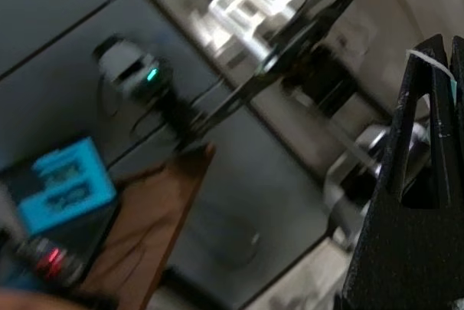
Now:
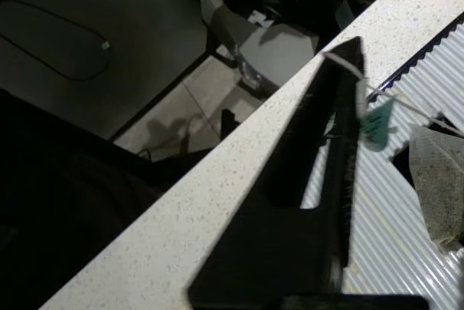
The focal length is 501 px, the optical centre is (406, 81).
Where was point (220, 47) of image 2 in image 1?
[337, 232]
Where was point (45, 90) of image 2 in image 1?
[194, 262]
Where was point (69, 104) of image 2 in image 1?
[209, 276]
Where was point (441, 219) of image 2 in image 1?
out of view
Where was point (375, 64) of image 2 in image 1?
hidden
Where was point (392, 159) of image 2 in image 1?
out of view
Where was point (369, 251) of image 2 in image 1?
out of view
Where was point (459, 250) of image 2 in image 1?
out of view
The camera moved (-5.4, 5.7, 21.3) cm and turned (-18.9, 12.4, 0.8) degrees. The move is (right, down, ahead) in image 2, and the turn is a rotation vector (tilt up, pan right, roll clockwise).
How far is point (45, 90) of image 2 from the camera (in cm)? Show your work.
Match in image 1: (194, 262)
Lens distortion: too large to triangulate
Depth by eye ≈ 148.3 cm
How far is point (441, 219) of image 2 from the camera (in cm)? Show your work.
Match in image 1: out of view, so can't triangulate
Depth by eye ≈ 19.1 cm
